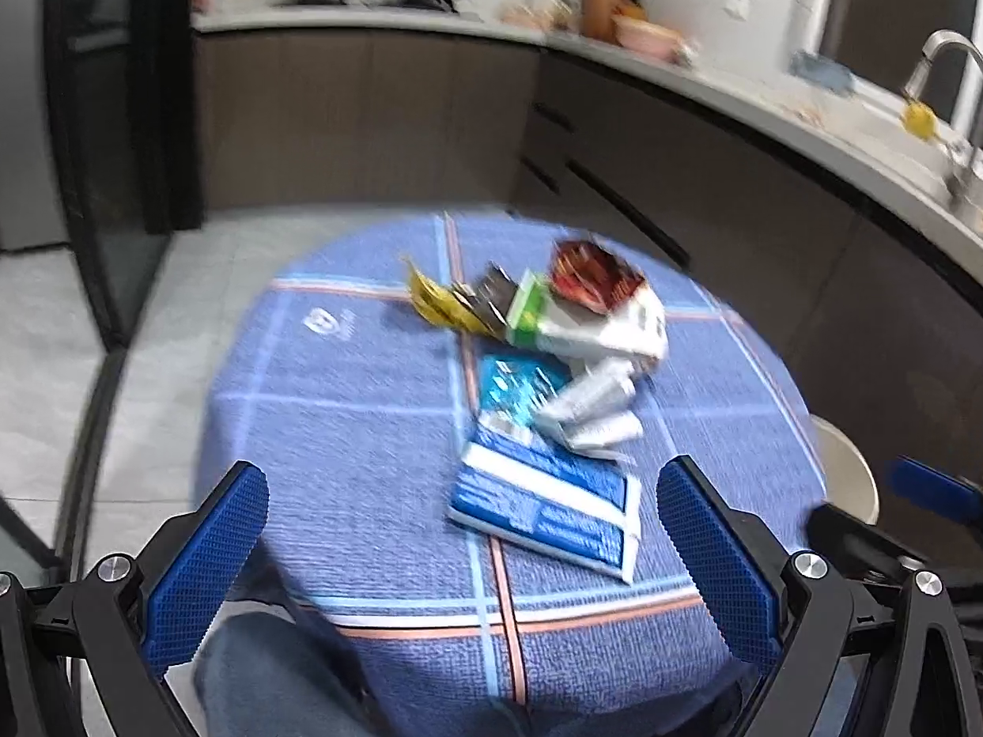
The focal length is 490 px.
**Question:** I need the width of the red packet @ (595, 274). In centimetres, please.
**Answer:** 7.6

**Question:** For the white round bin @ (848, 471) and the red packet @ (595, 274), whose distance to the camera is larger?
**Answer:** white round bin

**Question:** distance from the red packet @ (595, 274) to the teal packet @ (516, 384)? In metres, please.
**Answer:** 0.112

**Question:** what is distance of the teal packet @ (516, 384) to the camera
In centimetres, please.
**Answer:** 39.1

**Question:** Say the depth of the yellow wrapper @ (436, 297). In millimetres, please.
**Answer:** 425

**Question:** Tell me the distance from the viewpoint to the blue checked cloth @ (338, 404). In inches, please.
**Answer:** 13.7

